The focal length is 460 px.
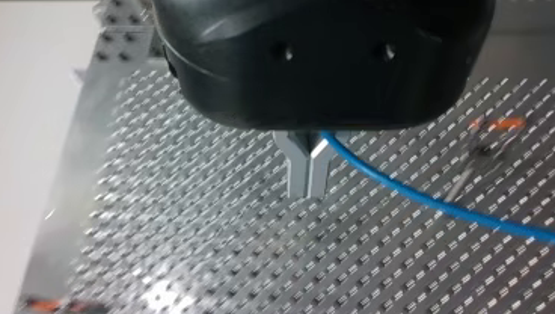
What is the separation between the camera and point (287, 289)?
42.5 cm

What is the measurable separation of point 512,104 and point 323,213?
0.232 m

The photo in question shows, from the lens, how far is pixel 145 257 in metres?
0.451

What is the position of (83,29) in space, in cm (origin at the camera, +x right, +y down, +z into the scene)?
(-26.7, -17.5, 63.0)

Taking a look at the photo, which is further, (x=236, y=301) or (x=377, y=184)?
(x=377, y=184)

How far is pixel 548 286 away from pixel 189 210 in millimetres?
338

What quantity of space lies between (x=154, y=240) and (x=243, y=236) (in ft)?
0.295

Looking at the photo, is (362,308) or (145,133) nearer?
(362,308)

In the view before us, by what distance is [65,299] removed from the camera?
17.41 inches

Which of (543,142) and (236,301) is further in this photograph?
(543,142)

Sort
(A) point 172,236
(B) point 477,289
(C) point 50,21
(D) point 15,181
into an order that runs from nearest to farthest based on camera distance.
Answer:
(B) point 477,289, (A) point 172,236, (D) point 15,181, (C) point 50,21

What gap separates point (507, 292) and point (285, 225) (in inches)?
8.08

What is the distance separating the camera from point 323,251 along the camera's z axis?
0.437 m

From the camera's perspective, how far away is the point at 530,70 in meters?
0.506

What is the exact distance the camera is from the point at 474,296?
1.338 feet

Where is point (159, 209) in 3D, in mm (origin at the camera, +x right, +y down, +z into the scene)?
(-122, 54, 472)

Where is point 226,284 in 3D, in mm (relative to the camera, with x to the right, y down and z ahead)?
(-48, 120, 432)

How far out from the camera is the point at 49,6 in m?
0.651

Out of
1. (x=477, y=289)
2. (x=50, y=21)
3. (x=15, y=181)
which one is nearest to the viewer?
(x=477, y=289)

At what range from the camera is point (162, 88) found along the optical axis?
54.1 centimetres

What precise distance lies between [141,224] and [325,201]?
0.617 ft

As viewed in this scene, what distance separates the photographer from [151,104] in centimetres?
53.2

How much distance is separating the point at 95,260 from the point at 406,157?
32.9 cm
